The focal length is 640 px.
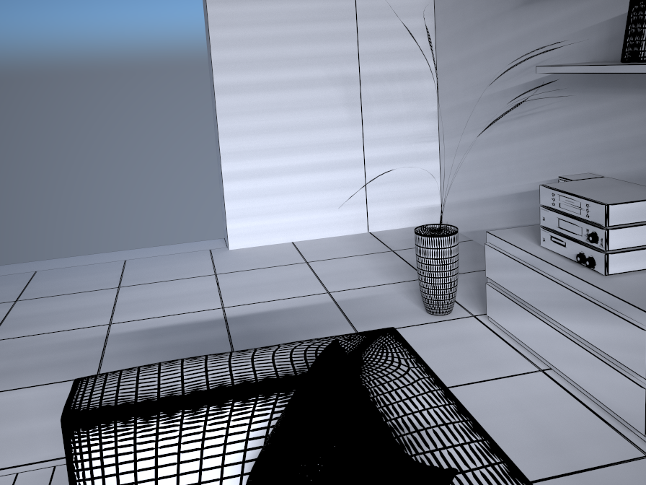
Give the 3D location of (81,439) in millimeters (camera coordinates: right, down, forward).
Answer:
(-550, 446, 1505)

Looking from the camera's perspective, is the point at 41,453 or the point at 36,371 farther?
the point at 36,371

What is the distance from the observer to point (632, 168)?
282 centimetres

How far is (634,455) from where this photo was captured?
214 centimetres

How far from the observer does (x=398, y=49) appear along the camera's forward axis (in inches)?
180

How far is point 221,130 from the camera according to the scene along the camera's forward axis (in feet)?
14.5

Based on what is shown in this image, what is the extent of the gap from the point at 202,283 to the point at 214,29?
173 centimetres

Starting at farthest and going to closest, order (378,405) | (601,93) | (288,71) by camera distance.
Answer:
(288,71)
(601,93)
(378,405)

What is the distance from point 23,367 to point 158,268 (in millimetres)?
1425

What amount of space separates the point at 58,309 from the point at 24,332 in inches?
12.4

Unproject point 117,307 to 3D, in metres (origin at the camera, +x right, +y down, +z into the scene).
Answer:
(-1.18, 0.37, 3.70)

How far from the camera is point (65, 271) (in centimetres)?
442

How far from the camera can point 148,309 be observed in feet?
11.9

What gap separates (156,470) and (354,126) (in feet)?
11.3

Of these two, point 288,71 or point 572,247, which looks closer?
point 572,247

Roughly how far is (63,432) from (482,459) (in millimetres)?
922

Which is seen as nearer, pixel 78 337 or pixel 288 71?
pixel 78 337

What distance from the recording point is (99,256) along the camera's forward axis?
4.73 m

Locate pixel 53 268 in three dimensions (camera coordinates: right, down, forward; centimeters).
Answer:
(-191, 18, 453)

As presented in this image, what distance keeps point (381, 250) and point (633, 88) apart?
207 centimetres

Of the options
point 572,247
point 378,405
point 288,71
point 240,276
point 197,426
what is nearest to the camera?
point 378,405

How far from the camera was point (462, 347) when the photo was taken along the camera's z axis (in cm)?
294

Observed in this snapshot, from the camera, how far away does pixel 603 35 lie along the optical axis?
2.85 m
